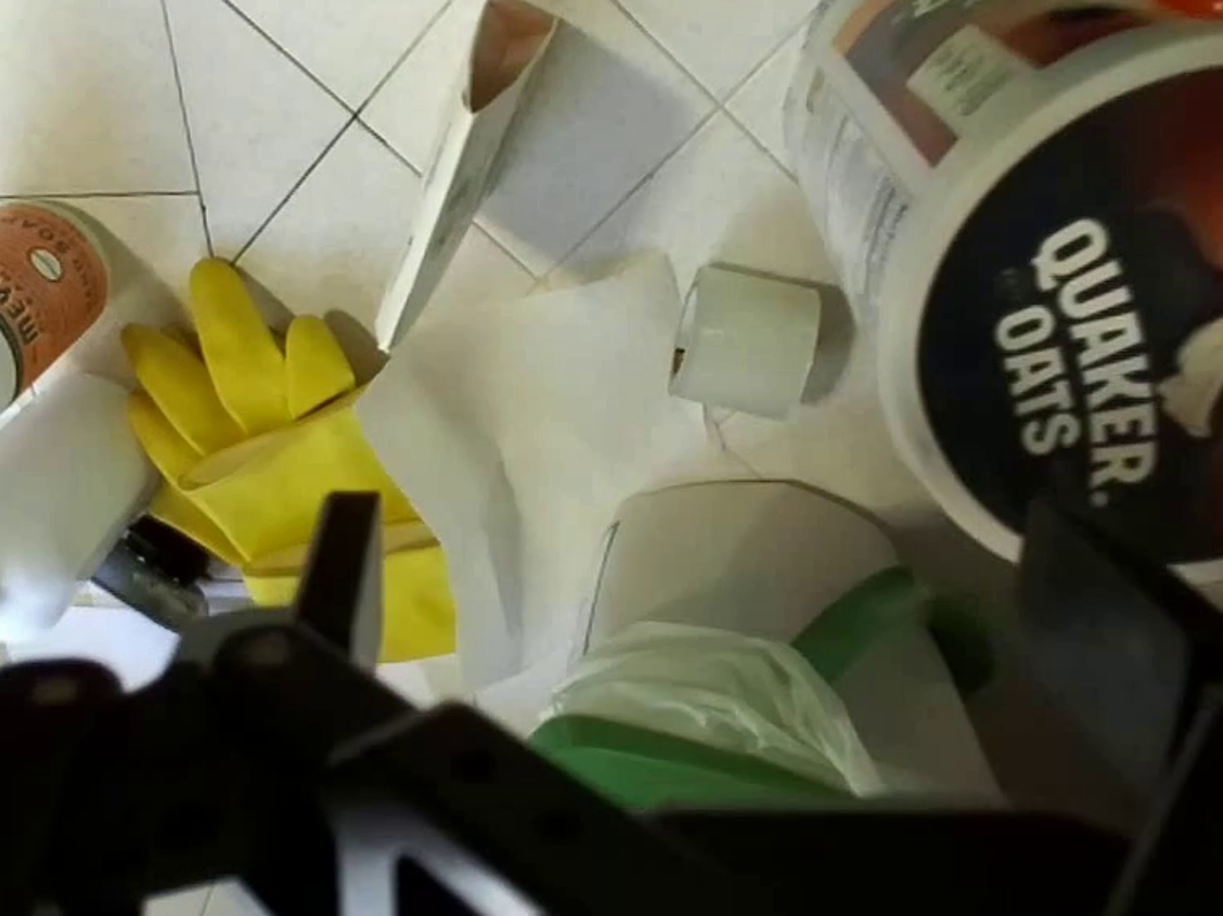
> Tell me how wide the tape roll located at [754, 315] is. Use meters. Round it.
0.05m
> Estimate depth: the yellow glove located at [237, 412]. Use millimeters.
538mm
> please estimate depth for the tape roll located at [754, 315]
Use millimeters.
478mm
